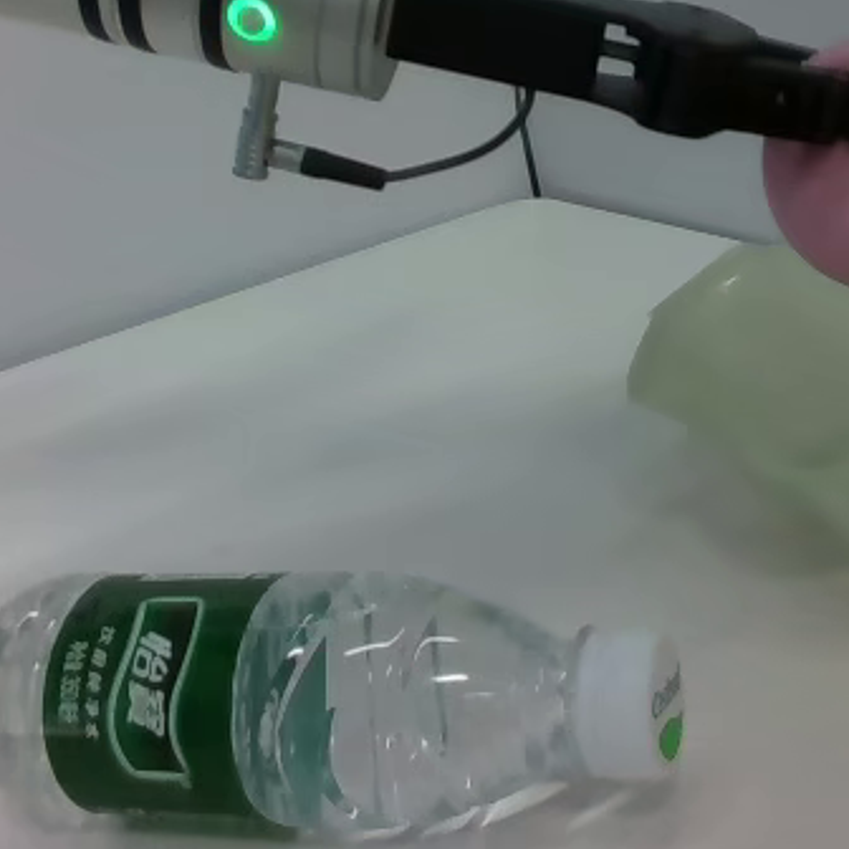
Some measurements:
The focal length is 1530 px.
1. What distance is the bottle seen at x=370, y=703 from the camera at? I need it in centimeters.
35.2 cm
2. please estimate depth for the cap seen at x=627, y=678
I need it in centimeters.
33.8 cm
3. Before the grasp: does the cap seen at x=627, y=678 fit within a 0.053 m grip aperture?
yes
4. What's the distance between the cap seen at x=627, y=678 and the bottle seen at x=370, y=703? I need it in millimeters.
60 mm
